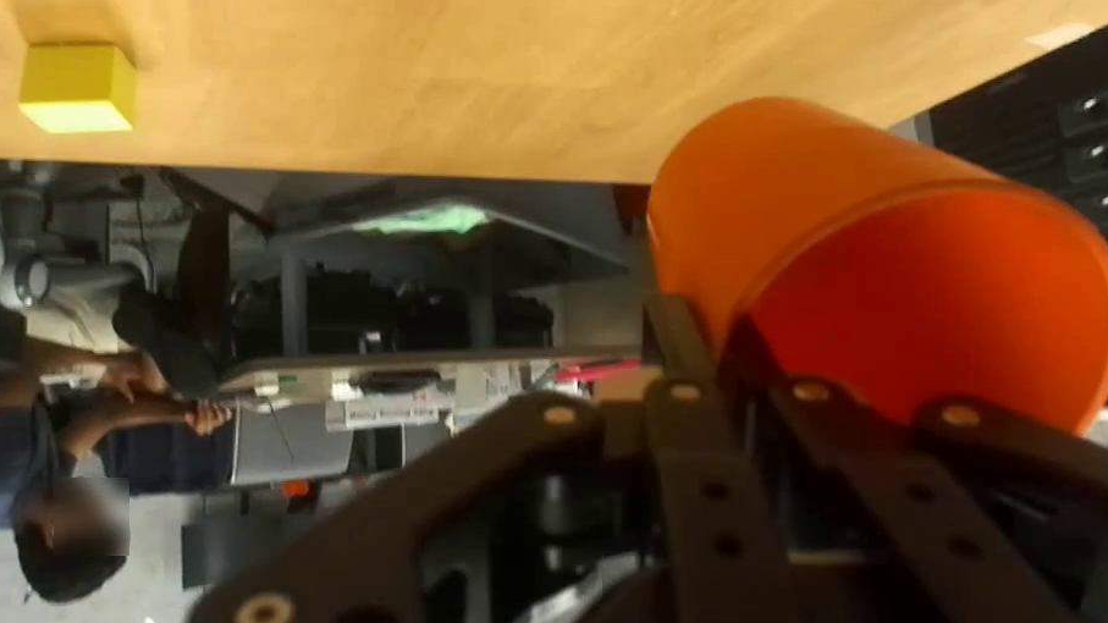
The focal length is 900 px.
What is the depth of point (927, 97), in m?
0.51
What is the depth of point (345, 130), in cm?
48.0
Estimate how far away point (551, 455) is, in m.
0.11
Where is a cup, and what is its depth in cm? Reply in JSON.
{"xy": [842, 182], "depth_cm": 14.8}
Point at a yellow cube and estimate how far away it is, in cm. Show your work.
Location: (77, 88)
Edges: (77, 44), (77, 133)
Span in the image = 133 − 44 = 89 px
Real span ≈ 3.5 cm
Depth = focal length × real span ÷ span in the image = 900 × 3.5 ÷ 89 = 35.4 cm
